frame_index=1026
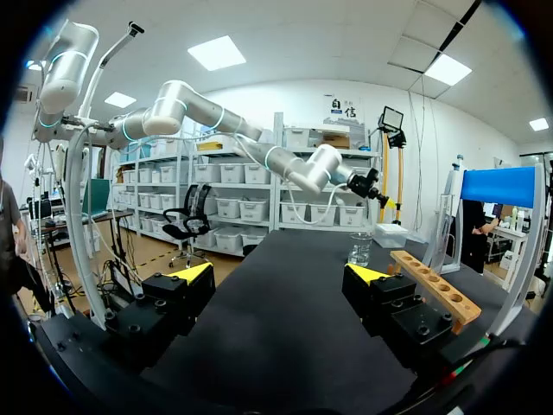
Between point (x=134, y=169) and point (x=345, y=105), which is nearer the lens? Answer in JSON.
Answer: {"estimate": "point (x=345, y=105)"}
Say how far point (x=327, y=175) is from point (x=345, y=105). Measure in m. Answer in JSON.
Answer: {"estimate_m": 2.23}
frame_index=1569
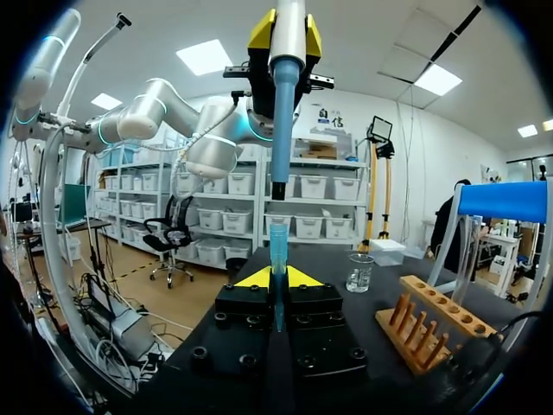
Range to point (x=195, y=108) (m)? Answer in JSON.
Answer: {"estimate_m": 2.54}
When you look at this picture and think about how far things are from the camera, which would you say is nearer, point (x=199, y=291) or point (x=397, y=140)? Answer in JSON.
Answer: {"estimate": "point (x=199, y=291)"}
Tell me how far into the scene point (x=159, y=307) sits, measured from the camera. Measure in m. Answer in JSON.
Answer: {"estimate_m": 1.10}
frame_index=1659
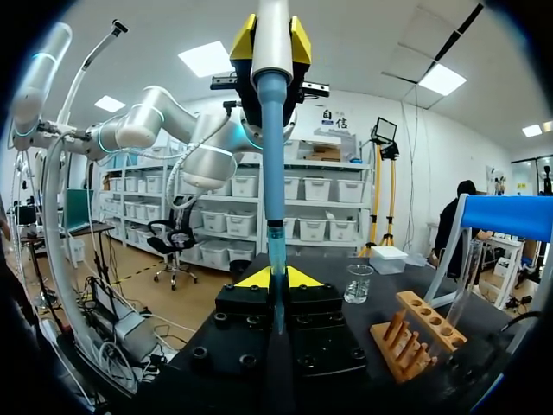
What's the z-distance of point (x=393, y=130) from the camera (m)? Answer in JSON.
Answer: {"estimate_m": 1.55}
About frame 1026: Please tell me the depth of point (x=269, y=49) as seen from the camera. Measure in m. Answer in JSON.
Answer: {"estimate_m": 1.65}
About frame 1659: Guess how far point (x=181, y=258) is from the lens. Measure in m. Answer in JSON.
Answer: {"estimate_m": 2.12}
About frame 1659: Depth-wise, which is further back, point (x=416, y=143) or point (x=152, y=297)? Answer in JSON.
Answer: {"estimate": "point (x=416, y=143)"}
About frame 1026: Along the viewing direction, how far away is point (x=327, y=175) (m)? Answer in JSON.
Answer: {"estimate_m": 0.60}
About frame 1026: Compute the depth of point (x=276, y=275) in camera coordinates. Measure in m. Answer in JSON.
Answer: {"estimate_m": 0.40}
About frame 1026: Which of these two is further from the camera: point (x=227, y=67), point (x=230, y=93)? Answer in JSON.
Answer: {"estimate": "point (x=230, y=93)"}
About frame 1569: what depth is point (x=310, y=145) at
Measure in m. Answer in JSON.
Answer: {"estimate_m": 2.14}
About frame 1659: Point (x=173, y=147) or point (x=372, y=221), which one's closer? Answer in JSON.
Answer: {"estimate": "point (x=372, y=221)"}
